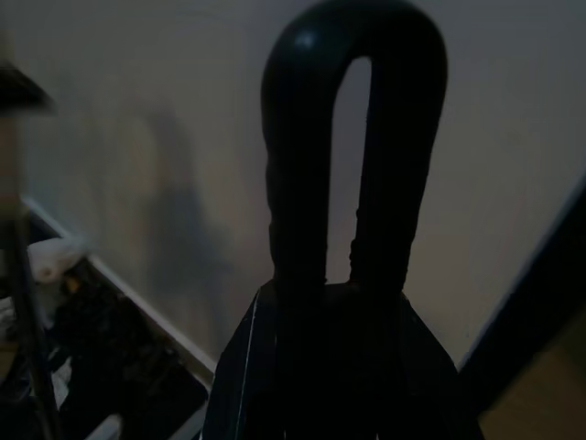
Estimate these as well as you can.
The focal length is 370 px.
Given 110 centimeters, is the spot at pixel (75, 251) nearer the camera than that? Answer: yes
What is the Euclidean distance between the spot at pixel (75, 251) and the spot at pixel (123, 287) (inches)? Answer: ~7.1 inches
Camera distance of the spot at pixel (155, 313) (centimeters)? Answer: It's roughly 71.6 centimeters from the lens.
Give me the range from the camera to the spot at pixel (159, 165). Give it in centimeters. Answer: Around 44.9 centimeters.
